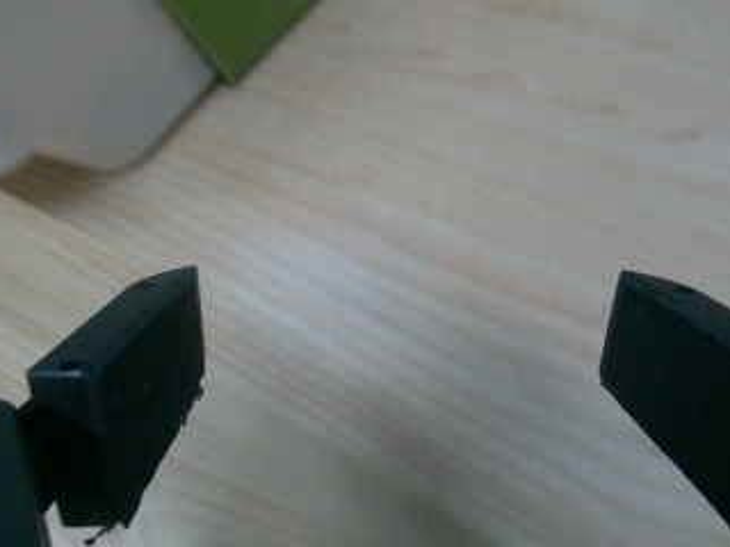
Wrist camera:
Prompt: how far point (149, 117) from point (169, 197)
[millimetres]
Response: Straight line: 33 mm.

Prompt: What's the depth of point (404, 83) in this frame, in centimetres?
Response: That's 22.9 cm.

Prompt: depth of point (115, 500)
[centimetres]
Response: Approximately 6.4 cm.

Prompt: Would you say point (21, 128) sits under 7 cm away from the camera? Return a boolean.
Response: False

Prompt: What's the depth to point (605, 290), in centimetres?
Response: Looks like 17.0 cm.

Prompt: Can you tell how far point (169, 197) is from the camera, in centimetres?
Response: 19.1 cm, roughly.

